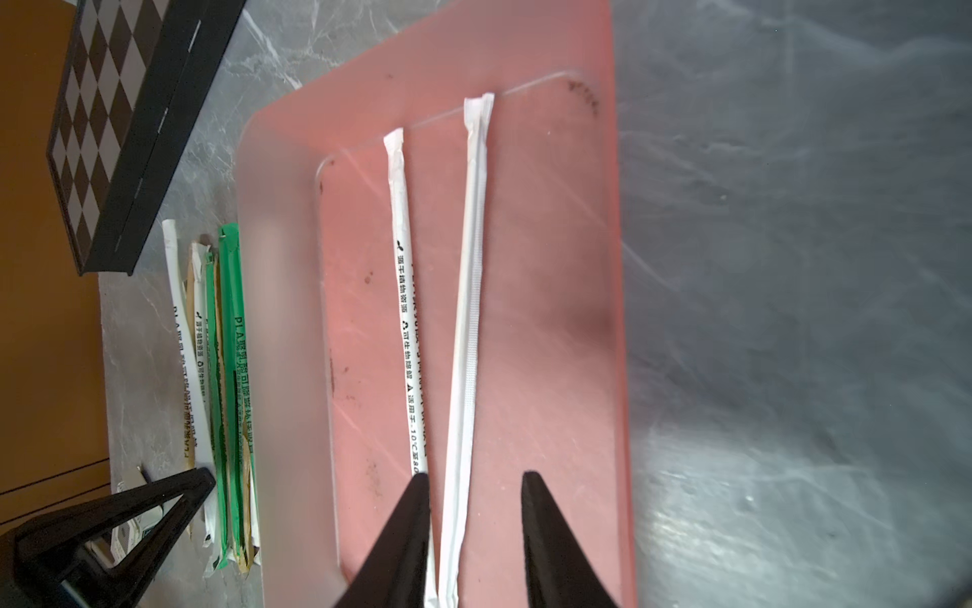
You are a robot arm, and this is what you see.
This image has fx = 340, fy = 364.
Needed: the hand-frame displacement taking the fingertips to the black-and-grey chequered board at x=116, y=41.
(A) 28.3 centimetres left, then 13.7 centimetres down, then 25.4 centimetres forward (B) 28.3 centimetres left, then 13.7 centimetres up, then 25.4 centimetres forward (C) 28.3 centimetres right, then 13.7 centimetres up, then 25.4 centimetres forward (D) 28.3 centimetres right, then 13.7 centimetres down, then 25.4 centimetres forward
(B)
